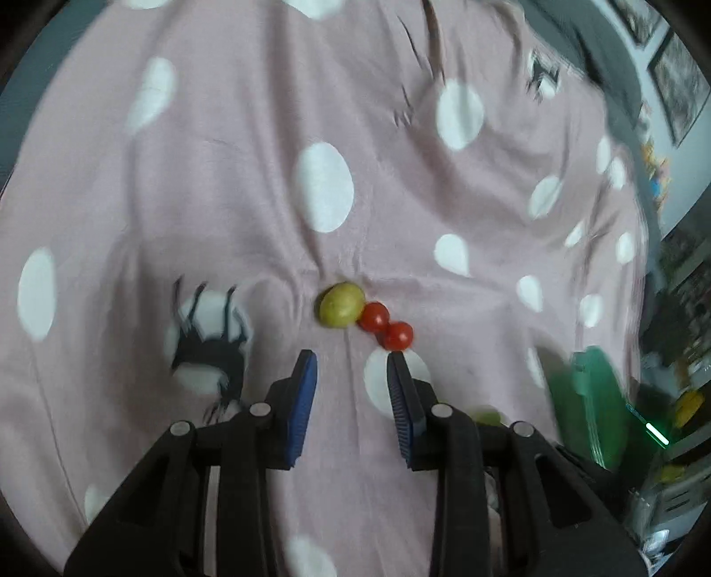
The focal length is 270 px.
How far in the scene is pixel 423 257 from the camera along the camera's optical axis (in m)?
0.292

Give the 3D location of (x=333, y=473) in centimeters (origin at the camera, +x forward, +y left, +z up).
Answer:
(16.4, 1.6, -13.2)

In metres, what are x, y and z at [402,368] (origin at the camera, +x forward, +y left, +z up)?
(0.104, -0.018, -0.031)

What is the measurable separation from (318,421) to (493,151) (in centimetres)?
31.5

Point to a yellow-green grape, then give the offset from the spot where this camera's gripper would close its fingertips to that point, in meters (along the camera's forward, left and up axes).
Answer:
[341, 304], offset (0.091, 0.012, 0.024)

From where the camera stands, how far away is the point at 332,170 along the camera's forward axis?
20.6cm

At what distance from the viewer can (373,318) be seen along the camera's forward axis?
23.7 cm

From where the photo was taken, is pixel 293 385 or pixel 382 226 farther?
pixel 382 226

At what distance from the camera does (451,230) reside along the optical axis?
0.322 metres

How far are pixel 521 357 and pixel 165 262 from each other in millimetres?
353

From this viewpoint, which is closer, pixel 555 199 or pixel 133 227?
pixel 133 227

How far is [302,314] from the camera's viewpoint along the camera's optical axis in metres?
0.226

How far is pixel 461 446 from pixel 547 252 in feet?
1.616

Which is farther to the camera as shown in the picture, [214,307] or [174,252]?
[214,307]

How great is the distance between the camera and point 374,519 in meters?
0.148

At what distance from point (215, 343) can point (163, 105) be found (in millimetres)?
175

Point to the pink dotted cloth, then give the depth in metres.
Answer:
(266, 199), 0.183 metres

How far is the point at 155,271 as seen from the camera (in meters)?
0.139

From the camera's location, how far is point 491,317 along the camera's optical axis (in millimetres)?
299
